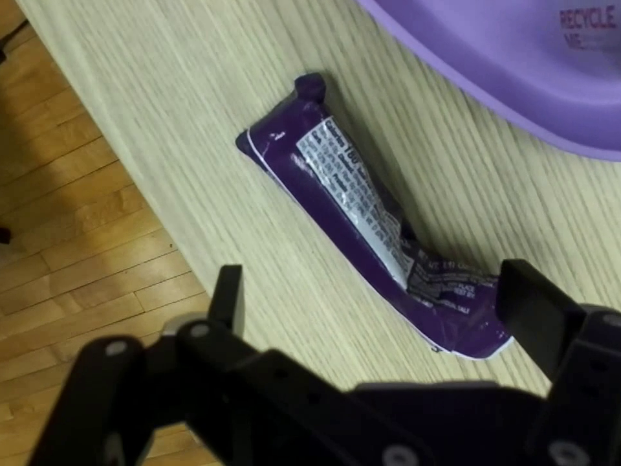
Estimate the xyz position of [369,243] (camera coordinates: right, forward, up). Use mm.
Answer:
(24, 193, -4)

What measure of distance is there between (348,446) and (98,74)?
0.21 meters

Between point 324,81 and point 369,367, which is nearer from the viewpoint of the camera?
point 324,81

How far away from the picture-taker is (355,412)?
80 millimetres

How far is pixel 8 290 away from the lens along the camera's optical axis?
120.7 cm

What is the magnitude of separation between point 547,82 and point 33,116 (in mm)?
1118

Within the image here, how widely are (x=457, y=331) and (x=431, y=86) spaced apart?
0.10 m

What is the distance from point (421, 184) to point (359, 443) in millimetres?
155

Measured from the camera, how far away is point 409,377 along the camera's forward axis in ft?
0.81

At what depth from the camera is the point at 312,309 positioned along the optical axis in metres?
0.24

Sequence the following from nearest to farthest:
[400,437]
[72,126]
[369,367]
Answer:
1. [400,437]
2. [369,367]
3. [72,126]

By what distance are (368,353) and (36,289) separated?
47.52 inches

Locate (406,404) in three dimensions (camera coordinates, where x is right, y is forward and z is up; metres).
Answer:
(0.018, 0.093, -0.033)

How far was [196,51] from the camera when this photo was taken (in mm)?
205

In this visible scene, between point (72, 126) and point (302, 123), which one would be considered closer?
point (302, 123)

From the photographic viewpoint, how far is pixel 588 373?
9.3 centimetres

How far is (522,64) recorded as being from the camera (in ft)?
0.62

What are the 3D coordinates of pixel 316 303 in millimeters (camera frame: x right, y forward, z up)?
(3, 238, -36)

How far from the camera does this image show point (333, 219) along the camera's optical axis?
0.19 m

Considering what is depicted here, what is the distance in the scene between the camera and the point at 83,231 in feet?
3.65

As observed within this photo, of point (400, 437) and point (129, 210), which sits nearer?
point (400, 437)

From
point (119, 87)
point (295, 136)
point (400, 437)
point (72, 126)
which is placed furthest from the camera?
point (72, 126)

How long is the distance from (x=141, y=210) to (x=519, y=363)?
0.98 m
